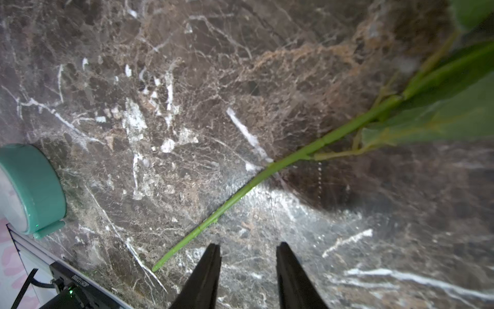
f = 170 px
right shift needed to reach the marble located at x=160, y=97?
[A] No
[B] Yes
A

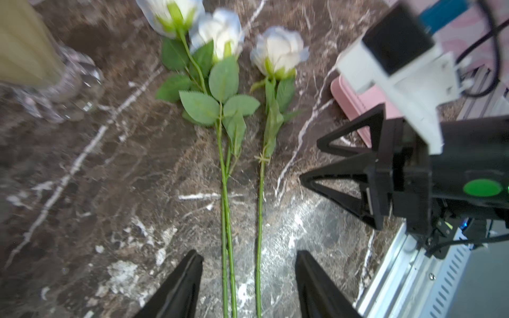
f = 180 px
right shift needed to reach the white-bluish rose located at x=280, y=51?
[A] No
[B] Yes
B

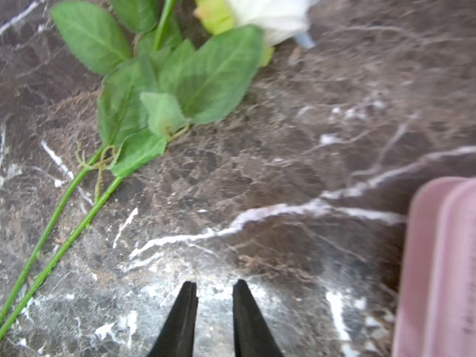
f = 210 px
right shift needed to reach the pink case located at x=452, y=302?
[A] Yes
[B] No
A

